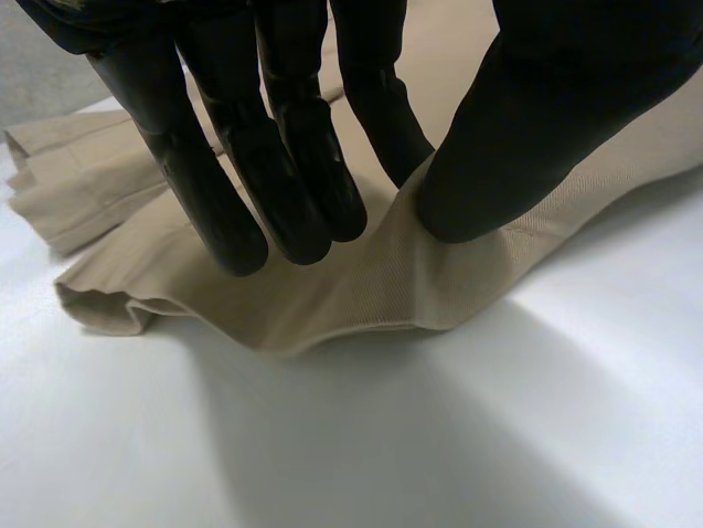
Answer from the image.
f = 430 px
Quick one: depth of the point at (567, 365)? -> 8.2in
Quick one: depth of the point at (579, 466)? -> 7.0in
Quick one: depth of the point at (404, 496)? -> 7.0in
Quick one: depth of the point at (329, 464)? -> 7.6in
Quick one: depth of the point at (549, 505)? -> 6.7in
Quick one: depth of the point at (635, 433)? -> 7.2in
